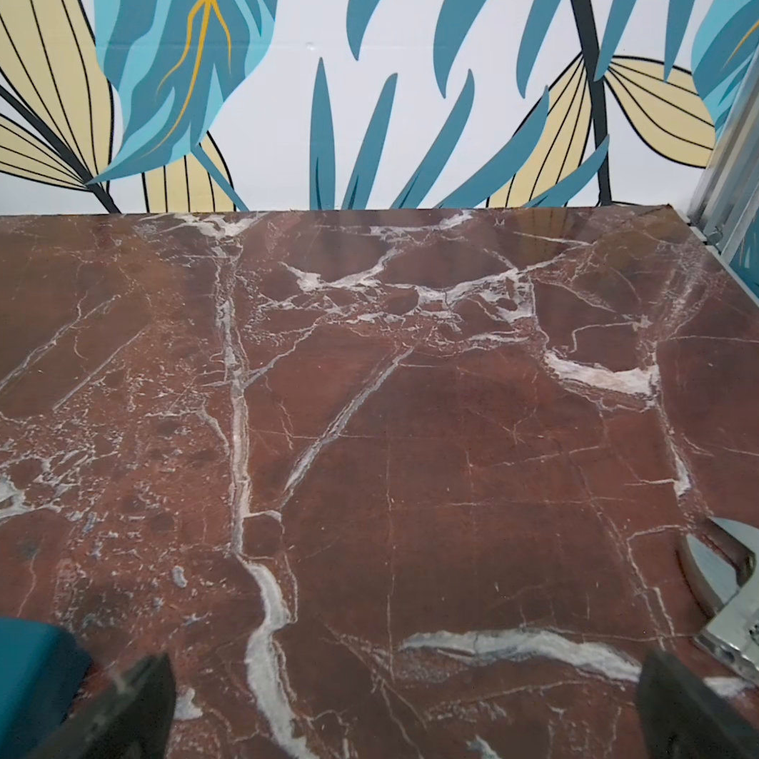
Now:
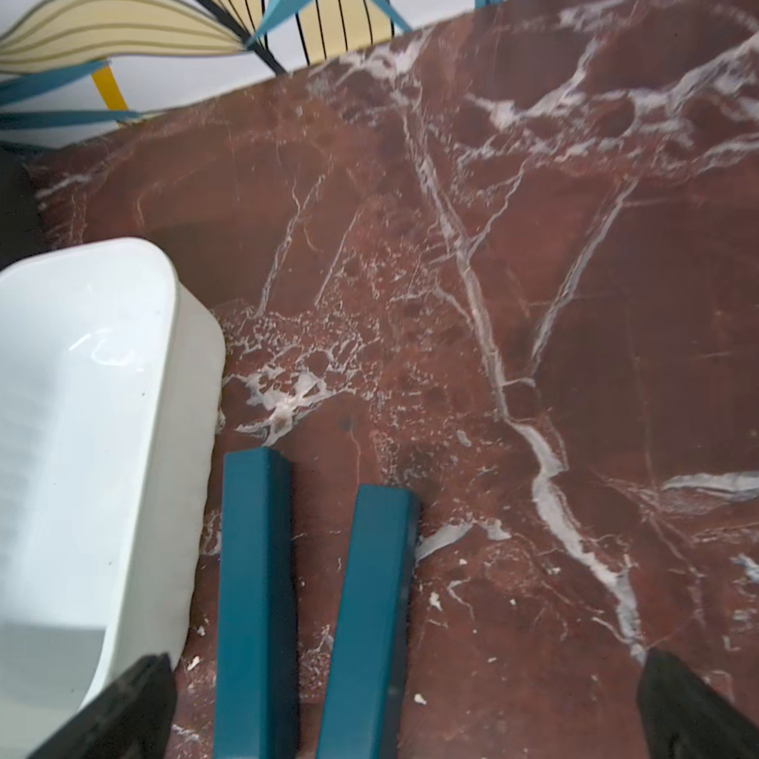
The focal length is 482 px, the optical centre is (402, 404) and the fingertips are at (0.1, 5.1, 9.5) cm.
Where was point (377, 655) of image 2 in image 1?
out of view
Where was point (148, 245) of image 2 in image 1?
out of view
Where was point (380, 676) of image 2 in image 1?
out of view
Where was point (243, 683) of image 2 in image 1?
out of view
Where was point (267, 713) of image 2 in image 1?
out of view
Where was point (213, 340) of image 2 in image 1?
out of view
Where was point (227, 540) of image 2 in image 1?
out of view
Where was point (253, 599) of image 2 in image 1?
out of view
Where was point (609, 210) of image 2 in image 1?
[386, 367]
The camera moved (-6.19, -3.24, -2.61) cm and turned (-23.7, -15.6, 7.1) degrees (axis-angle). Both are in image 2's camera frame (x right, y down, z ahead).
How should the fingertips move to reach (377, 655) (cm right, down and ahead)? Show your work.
In image 1: out of view, so can't triangulate
Depth ≈ 20.7 cm
Right of the camera ≈ -1.1 cm
Down from the camera ≈ 10.1 cm
Offset = (right, down, depth) − fingertips = (-1.1, 10.1, 20.7) − (0.1, 5.1, 9.5) = (-1.2, 5.0, 11.2) cm
Between the fingers? no
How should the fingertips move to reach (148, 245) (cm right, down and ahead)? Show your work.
In image 1: out of view, so can't triangulate
Depth ≈ 26.8 cm
Right of the camera ≈ -14.2 cm
Down from the camera ≈ -8.3 cm
Offset = (right, down, depth) − fingertips = (-14.2, -8.3, 26.8) − (0.1, 5.1, 9.5) = (-14.3, -13.4, 17.3) cm
Between the fingers? no
